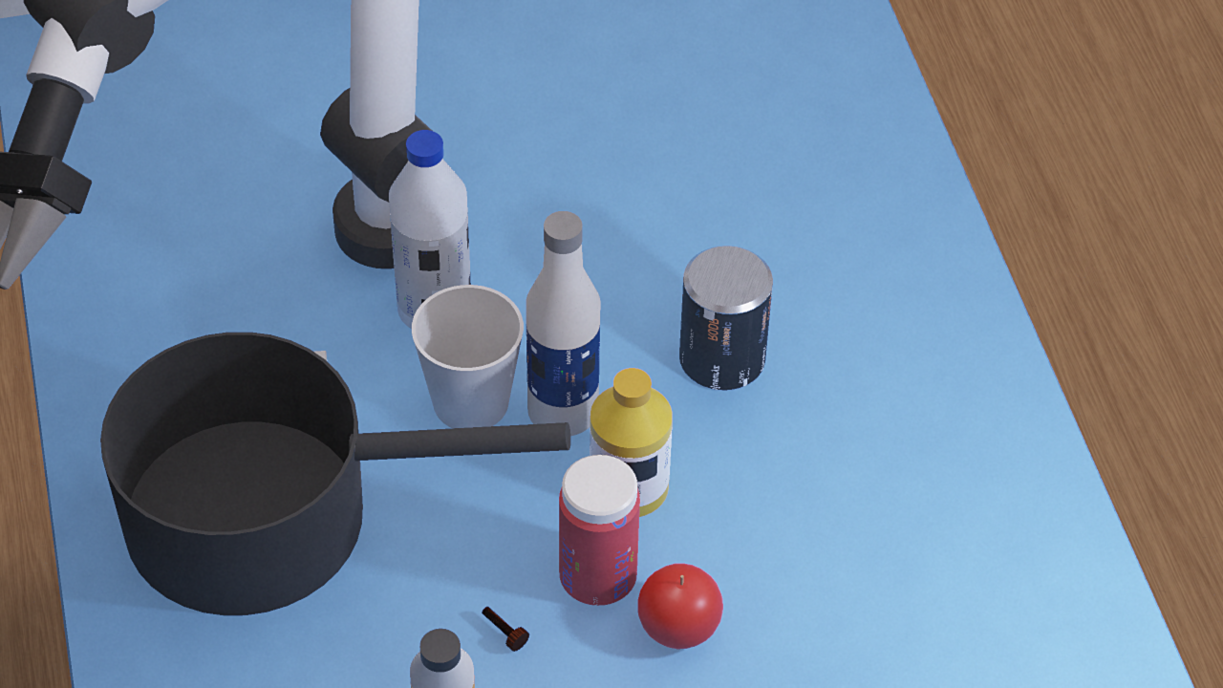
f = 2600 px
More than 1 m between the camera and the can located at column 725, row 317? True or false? true
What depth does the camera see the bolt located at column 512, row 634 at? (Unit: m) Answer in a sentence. From the viewpoint of this photo, the bolt located at column 512, row 634 is 2.03 m away.
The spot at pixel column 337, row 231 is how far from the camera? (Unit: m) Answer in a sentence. The spot at pixel column 337, row 231 has a depth from the camera of 2.28 m.
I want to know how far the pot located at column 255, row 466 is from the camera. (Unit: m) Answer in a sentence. The camera is separated from the pot located at column 255, row 466 by 2.14 m.
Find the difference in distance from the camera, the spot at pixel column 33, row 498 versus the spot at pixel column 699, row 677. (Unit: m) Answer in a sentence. The additional distance from the camera to the spot at pixel column 33, row 498, beyond the spot at pixel column 699, row 677, is 1.22 m.
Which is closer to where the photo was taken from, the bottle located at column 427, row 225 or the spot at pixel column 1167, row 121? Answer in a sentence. Of the bottle located at column 427, row 225 and the spot at pixel column 1167, row 121, the one in front from the camera's view is the bottle located at column 427, row 225.
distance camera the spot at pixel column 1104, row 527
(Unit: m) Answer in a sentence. The spot at pixel column 1104, row 527 lies at roughly 2.12 m from the camera.
